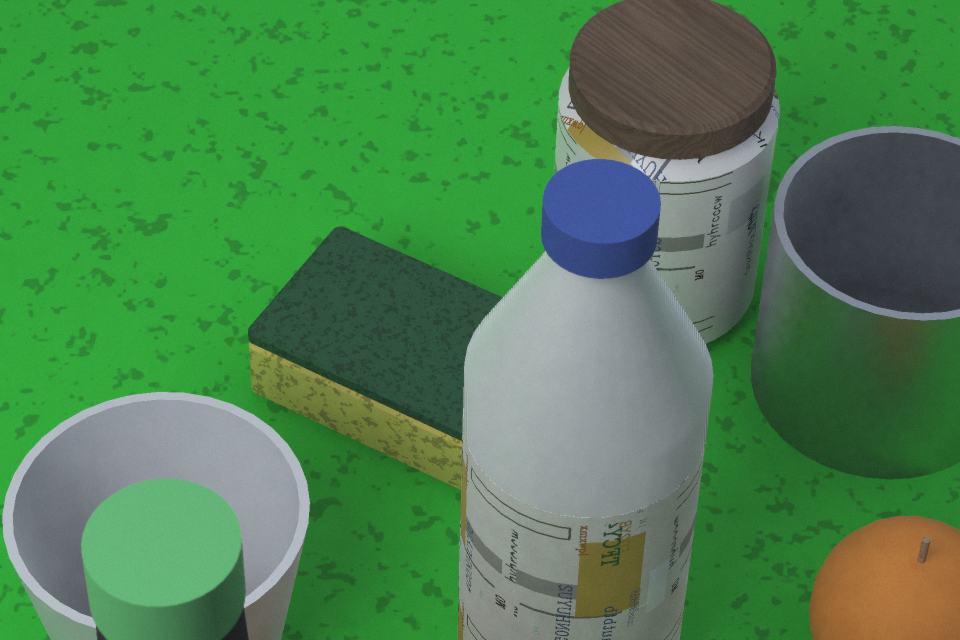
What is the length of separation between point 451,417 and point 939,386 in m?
0.16

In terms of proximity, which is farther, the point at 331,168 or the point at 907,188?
the point at 331,168

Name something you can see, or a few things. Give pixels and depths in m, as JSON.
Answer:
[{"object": "sponge", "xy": [373, 350], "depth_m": 0.891}]

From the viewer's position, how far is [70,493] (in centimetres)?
81.8

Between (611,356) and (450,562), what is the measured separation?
0.20 metres

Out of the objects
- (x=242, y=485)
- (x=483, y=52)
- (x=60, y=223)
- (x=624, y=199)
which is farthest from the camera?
(x=483, y=52)

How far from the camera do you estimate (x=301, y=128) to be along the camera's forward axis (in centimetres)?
100.6

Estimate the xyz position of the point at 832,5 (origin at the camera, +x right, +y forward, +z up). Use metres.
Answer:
(0.139, 1.058, 0.124)

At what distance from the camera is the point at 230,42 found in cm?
103.7

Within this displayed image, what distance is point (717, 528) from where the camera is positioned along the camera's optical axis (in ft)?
2.90

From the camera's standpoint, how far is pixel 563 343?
696 mm

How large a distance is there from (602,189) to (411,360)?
0.22m

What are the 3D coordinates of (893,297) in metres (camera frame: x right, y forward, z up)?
(0.146, 0.950, 0.008)

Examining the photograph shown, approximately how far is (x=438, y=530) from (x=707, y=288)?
0.12 meters

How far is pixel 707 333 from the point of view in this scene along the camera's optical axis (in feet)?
3.04

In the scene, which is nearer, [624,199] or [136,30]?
[624,199]

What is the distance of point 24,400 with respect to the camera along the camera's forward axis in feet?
3.00

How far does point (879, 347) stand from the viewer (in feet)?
2.80
